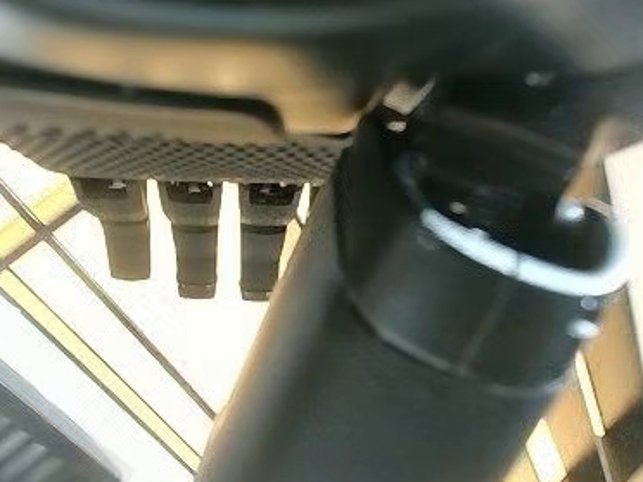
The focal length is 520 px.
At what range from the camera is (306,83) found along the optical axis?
2.18 inches

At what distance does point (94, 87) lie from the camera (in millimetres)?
55

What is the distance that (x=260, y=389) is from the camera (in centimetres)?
6.7

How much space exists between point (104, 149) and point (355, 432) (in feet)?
0.161

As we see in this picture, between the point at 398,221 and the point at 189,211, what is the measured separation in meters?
0.097

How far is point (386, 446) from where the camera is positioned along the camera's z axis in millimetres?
59

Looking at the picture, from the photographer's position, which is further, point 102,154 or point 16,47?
point 102,154

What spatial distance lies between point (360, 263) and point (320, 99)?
0.057ft

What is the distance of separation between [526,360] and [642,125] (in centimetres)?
2.7

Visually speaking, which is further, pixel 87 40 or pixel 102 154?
pixel 102 154

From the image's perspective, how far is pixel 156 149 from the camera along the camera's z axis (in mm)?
71

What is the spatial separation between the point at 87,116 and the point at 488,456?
6.1 centimetres

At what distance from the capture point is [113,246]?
0.139 meters

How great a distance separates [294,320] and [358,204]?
0.64 inches

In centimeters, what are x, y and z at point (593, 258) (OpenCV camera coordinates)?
(2.8, 0.2, 5.8)

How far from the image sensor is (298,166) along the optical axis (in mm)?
76

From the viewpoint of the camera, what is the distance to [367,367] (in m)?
0.058

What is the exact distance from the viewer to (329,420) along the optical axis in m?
0.060

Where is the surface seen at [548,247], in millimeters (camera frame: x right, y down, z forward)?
(23, 1, 56)

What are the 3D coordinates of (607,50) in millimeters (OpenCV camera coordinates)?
(26, -17, 55)
